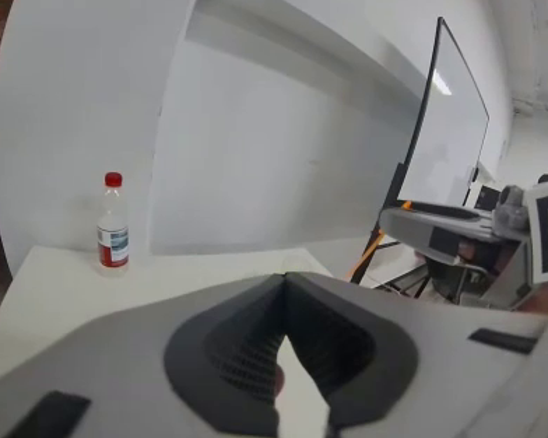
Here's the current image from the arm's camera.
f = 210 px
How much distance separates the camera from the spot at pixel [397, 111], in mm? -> 915 mm
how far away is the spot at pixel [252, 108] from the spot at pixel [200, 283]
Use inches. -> 20.5 in
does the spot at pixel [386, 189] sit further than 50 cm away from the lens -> yes
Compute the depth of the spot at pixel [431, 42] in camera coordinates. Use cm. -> 65.9 cm
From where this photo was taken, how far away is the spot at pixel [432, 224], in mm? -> 153 mm
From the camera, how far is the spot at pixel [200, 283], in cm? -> 47.8 cm
